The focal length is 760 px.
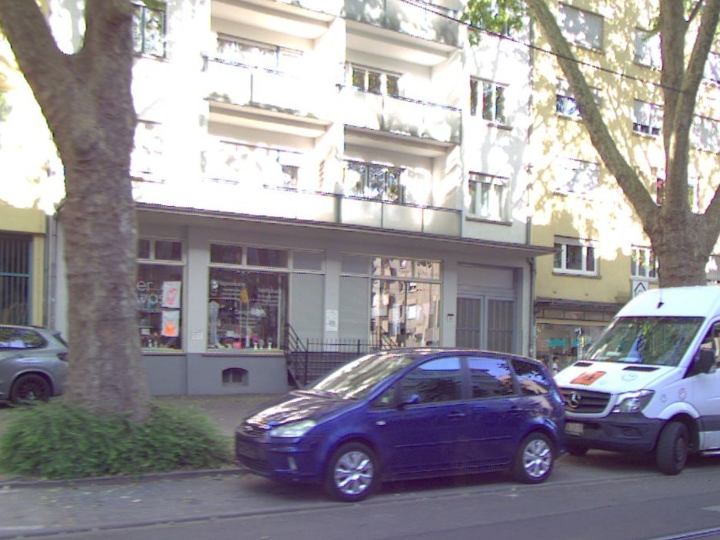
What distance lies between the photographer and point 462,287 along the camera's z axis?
25.9m

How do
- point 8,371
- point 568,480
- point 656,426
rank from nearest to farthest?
point 568,480
point 656,426
point 8,371

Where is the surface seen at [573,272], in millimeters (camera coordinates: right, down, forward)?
(7817, 130, 28592)

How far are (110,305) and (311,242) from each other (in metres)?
13.8

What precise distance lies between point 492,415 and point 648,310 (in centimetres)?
399

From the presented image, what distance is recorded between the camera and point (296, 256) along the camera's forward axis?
22560 millimetres

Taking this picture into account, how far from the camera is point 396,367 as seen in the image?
8503mm

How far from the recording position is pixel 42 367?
1578cm

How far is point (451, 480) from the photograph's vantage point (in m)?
8.96

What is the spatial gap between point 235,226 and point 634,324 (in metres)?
12.0

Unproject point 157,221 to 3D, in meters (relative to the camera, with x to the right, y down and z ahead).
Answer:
(-5.47, -1.24, 20.56)

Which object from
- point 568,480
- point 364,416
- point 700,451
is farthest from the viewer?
point 700,451

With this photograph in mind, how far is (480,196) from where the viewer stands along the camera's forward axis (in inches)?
1070

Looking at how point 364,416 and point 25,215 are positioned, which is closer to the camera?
point 364,416

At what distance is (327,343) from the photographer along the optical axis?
74.7ft

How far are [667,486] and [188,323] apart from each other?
14419 millimetres

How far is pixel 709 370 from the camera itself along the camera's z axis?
10853 mm

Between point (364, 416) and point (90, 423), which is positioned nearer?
point (364, 416)

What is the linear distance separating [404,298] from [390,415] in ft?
62.5

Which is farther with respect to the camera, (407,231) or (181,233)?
(407,231)

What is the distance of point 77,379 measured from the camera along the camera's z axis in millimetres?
8941

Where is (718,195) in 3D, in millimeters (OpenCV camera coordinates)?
(7135, -1388, 15824)

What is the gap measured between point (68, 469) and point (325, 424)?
3024mm
